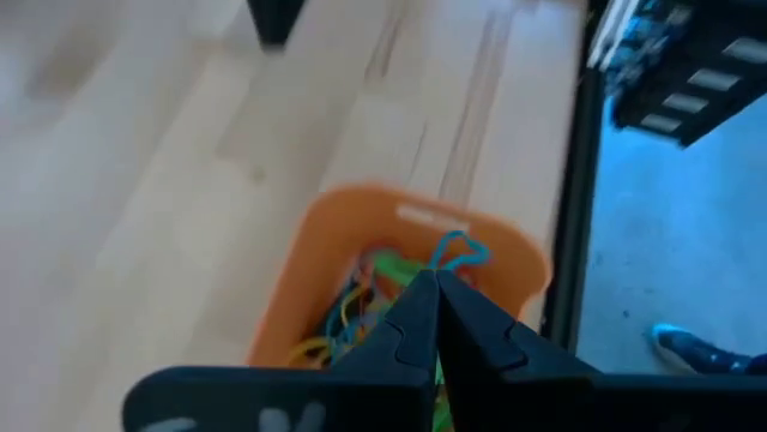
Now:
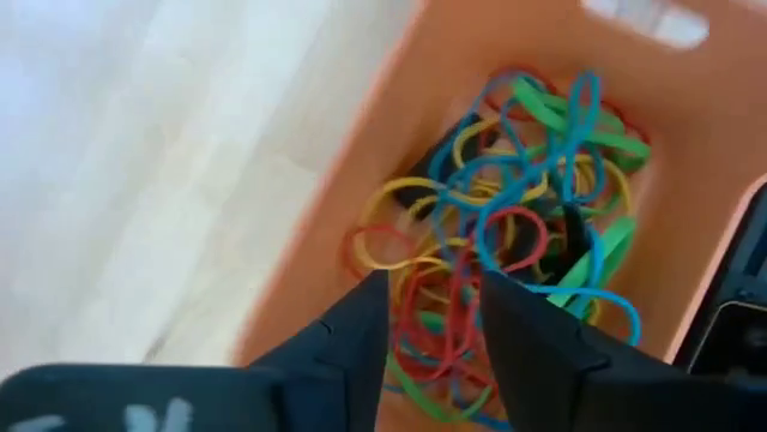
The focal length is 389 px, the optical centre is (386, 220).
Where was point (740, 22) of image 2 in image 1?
[476, 225]
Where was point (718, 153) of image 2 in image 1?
[504, 288]
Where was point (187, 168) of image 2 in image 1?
[138, 356]
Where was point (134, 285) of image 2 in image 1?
out of view
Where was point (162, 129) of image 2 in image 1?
[115, 326]
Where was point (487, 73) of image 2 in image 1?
[359, 250]
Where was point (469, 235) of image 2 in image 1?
hidden
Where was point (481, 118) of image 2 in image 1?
[358, 283]
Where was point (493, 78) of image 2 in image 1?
[364, 253]
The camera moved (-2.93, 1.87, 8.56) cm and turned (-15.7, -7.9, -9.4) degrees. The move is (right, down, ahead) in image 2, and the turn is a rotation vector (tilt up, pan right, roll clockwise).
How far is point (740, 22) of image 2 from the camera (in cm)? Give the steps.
In image 1: (476, 225)
Lens distortion: small
Without the rotation = (476, 225) rotated by (15.7, 7.9, 9.4) degrees = (545, 135)
Shift in x = 545 − 740 = -195 px
Pixels from centre = 545 − 386 = 159 px
Depth = (focal length × move right − pixels from centre × move ahead) ÷ shift = (389 × (-2.93) − 159 × 8.56) ÷ (-195) = (-1139.77 − 1361.04) ÷ (-195) = -2500.81 ÷ (-195) = 12.8 cm
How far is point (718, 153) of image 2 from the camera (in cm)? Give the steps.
In image 1: (504, 288)
Lens distortion: small
Without the rotation = (504, 288) rotated by (15.7, 7.9, 9.4) degrees = (558, 205)
Shift in x = 558 − 718 = -160 px
Pixels from centre = 558 − 386 = 172 px
Depth = (focal length × move right − pixels from centre × move ahead) ÷ shift = (389 × (-2.93) − 172 × 8.56) ÷ (-160) = (-1139.77 − 1472.32) ÷ (-160) = -2612.09 ÷ (-160) = 16.3 cm
